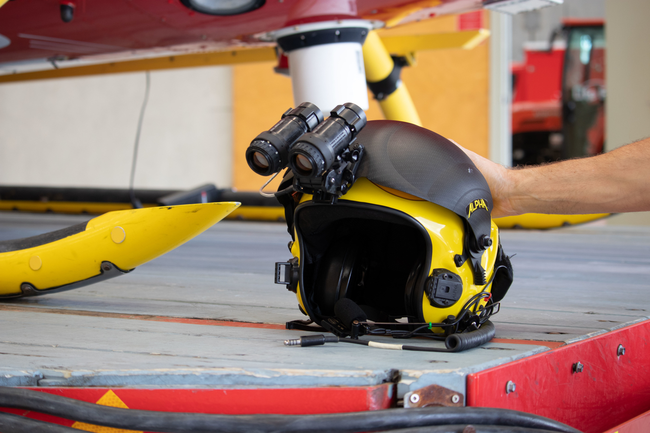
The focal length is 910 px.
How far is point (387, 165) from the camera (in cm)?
104.1
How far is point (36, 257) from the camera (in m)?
1.355
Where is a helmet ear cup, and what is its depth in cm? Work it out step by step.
Location: (336, 274)
Opposite edges: (321, 314), (348, 238)
Apparent span = √((348 − 321)² + (314 − 238)²) = 81 px
Actual span ≈ 10.1 cm
Depth = focal length × actual span ÷ apparent span = 910 × 10.1 ÷ 81 = 113.5 cm
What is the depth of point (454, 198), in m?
1.056
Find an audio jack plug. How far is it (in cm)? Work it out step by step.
Location: (311, 340)
Opposite edges: (284, 342), (338, 338)
Apparent span = √((338 − 284)² + (342 − 338)²) = 54 px
Actual span ≈ 6.2 cm
Depth = focal length × actual span ÷ apparent span = 910 × 6.2 ÷ 54 = 104.5 cm
